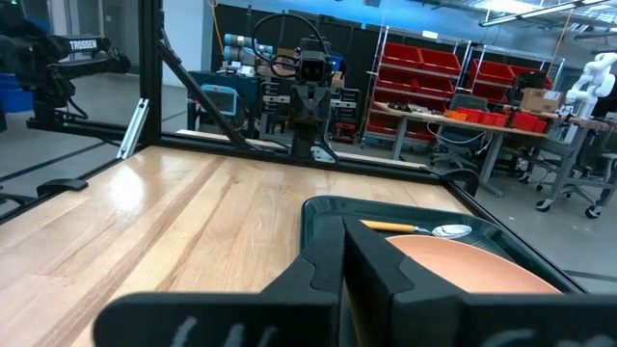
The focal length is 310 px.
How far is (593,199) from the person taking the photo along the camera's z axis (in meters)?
3.28

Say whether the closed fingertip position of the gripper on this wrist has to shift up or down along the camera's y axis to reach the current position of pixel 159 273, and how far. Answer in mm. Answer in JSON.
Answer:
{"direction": "down", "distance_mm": 87}

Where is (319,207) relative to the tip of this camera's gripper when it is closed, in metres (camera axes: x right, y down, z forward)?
(0.005, 0.038, 0.410)

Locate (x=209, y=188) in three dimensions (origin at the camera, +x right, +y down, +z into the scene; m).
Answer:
(-0.175, 0.026, 0.544)

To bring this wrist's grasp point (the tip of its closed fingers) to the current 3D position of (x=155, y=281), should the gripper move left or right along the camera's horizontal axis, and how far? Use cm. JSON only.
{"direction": "left", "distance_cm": 16.8}

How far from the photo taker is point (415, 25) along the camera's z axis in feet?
13.76

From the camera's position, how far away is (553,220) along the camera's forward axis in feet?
9.36

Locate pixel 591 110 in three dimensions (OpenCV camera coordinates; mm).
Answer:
(2545, -573, 2803)

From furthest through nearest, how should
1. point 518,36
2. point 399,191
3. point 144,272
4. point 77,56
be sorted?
point 518,36, point 77,56, point 399,191, point 144,272

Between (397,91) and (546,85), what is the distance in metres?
1.75

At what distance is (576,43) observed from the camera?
13.290ft

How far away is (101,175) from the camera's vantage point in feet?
1.73

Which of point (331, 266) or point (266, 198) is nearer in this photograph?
point (331, 266)

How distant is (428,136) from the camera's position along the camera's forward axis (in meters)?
3.72

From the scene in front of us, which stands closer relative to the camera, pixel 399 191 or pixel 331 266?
pixel 331 266

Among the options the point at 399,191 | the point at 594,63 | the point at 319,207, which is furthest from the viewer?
the point at 594,63

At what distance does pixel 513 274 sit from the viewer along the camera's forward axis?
37.9 cm

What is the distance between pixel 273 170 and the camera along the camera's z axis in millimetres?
684

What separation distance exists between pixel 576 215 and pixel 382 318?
13.140 feet

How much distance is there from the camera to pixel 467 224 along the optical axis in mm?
542

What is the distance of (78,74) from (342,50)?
3522 mm

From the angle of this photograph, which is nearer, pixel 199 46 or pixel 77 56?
pixel 77 56

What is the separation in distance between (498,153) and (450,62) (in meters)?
1.22

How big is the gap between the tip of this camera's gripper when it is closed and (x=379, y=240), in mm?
26

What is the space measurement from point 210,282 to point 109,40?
80.4 centimetres

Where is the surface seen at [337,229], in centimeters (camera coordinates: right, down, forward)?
(0.8, 1.7, 9.3)

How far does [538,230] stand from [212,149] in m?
2.89
